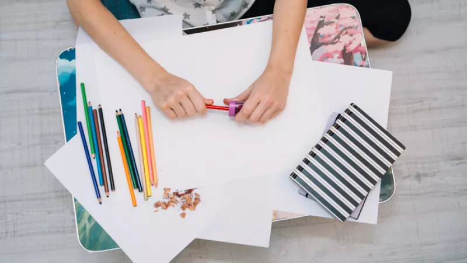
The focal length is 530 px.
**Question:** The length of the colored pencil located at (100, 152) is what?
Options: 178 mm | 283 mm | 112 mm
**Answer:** 178 mm

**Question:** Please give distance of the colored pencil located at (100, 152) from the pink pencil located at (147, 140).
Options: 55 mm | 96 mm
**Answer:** 96 mm

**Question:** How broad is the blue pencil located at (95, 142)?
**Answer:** 6 mm.

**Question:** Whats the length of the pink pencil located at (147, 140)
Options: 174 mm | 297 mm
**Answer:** 174 mm

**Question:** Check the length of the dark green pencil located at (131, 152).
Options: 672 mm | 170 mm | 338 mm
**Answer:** 170 mm

